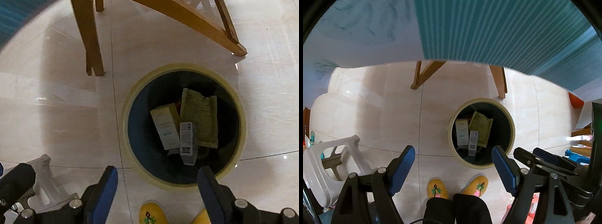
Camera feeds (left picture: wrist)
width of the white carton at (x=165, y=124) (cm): 5.5
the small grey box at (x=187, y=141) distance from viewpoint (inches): 16.6
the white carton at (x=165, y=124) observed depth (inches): 17.2
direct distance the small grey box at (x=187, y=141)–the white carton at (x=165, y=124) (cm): 6.8
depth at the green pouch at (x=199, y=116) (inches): 16.8
